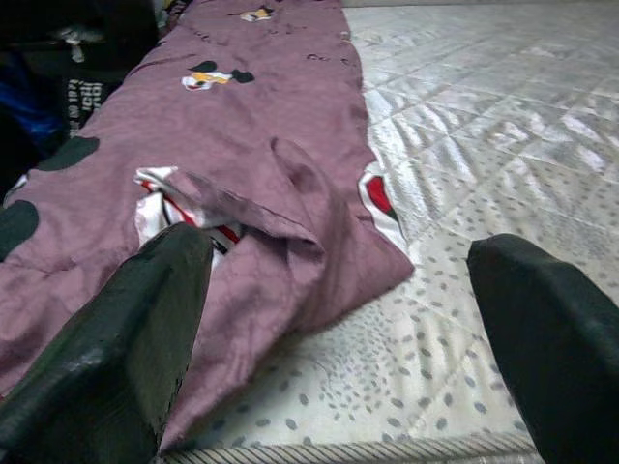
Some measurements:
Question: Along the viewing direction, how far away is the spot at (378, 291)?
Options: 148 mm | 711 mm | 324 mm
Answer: 324 mm

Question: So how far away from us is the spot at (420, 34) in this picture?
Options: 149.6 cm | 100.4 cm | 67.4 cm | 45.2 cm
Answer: 100.4 cm

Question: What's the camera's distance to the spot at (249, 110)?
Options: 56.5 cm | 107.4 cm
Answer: 56.5 cm

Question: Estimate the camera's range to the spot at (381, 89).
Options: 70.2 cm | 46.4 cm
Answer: 70.2 cm

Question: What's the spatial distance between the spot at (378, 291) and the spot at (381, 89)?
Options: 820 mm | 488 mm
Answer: 488 mm

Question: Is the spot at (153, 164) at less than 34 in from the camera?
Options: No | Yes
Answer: Yes

